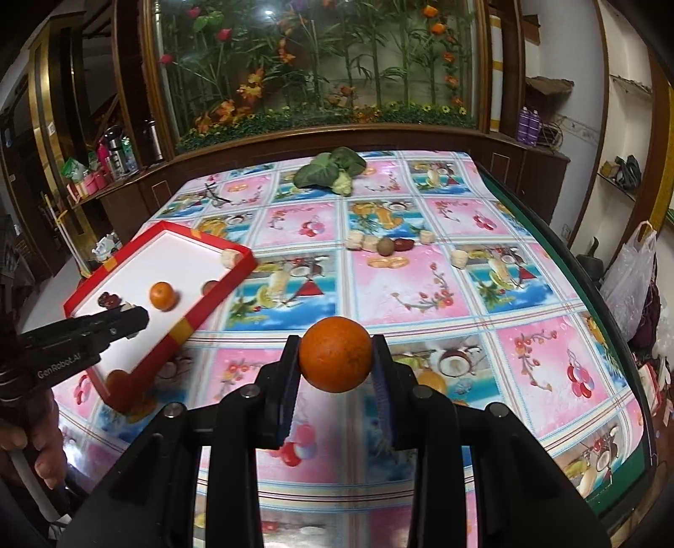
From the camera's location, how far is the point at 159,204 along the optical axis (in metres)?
1.20

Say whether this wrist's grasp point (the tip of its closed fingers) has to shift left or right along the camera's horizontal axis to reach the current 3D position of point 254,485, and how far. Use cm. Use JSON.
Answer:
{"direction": "left", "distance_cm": 2.0}

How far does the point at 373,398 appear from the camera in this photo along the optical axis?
0.19 meters

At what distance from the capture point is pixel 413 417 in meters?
0.07

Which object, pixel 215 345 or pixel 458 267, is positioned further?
pixel 458 267

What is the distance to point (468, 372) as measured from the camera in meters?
0.19

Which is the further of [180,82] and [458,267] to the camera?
[180,82]

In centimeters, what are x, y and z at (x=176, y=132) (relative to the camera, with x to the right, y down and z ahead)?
(-87.5, -81.3, 108.0)

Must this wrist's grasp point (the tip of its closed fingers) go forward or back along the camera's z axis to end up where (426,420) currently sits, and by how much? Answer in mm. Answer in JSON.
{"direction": "back", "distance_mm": 66}

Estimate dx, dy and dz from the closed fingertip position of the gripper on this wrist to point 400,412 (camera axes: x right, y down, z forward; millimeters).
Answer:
(19, 4, -60)

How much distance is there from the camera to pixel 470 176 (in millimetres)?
477

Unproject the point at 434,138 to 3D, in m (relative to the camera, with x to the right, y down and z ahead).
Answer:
(0.494, -0.686, 1.074)

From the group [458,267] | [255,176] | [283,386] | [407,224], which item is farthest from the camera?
[255,176]

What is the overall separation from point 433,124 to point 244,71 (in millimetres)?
971

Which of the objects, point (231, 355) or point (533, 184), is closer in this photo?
point (231, 355)

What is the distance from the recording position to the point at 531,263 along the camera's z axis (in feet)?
0.93

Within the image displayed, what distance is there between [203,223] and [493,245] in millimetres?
484

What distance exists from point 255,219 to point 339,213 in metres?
0.14

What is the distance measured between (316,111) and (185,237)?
104.7cm

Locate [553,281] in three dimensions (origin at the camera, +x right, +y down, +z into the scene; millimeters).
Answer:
(291, 4, 253)

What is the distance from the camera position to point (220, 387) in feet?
0.65

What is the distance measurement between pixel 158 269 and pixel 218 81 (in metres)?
1.19

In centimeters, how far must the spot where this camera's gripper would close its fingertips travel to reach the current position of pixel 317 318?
12.4

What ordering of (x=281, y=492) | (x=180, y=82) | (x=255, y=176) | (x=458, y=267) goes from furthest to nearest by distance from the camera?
(x=180, y=82)
(x=255, y=176)
(x=458, y=267)
(x=281, y=492)

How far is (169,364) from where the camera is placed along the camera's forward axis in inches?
8.48

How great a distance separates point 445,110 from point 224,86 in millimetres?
1117

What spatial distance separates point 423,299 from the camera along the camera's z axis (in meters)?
0.26
